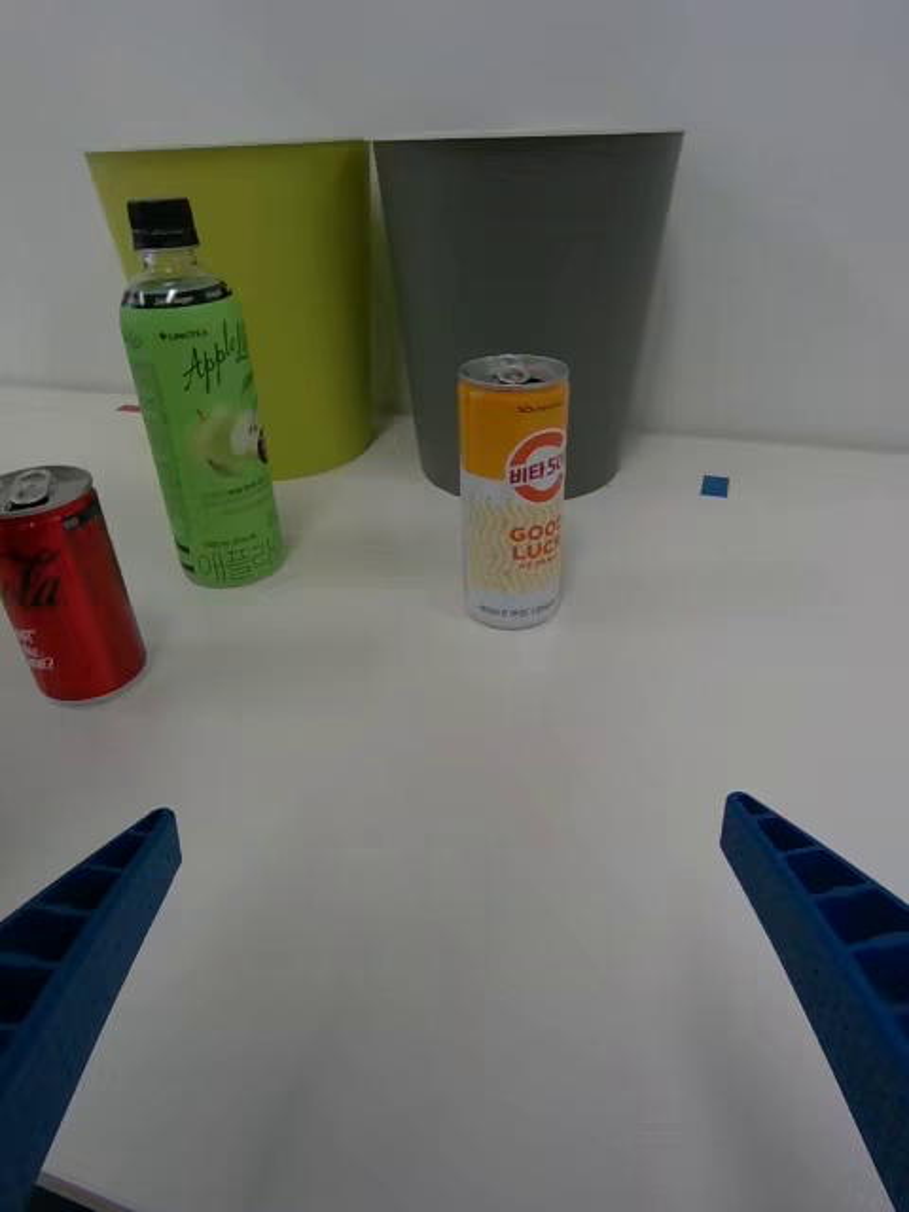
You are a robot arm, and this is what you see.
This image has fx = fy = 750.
<question>Could a parallel gripper set to 2 cm close around the orange can @ [512, 423]? Yes or no?</question>
<answer>No</answer>
<question>Figure out whether the gray bin or the green plastic bottle is nearer the camera.</question>
<answer>Closer: the green plastic bottle</answer>
<question>What's the green plastic bottle's width?</question>
<answer>I'd put it at 5.9 cm.</answer>
<question>Longest side of the orange can @ [512, 423] — how long?</question>
<answer>It's 13.9 cm long.</answer>
